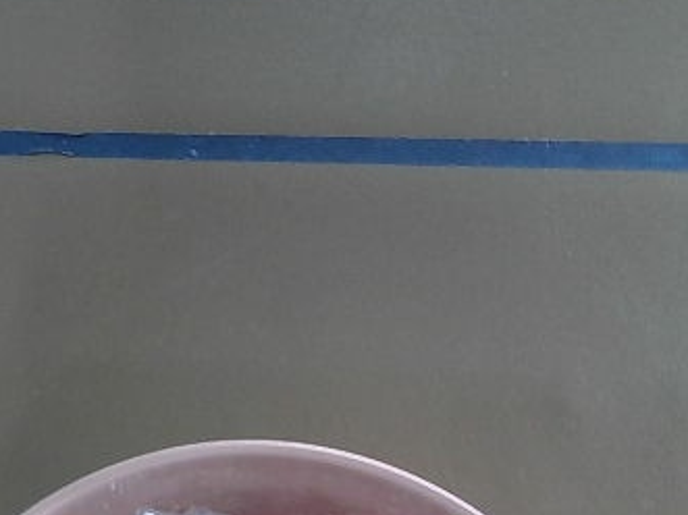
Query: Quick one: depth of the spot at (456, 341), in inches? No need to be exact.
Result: Roughly 14 inches.
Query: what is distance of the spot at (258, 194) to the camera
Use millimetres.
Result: Its depth is about 357 millimetres.
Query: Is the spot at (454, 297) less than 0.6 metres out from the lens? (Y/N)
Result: Y
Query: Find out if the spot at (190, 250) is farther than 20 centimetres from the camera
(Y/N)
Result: Y
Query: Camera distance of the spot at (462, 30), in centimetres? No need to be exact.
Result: Around 37 centimetres.
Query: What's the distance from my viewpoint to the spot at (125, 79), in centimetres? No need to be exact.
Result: About 36 centimetres.
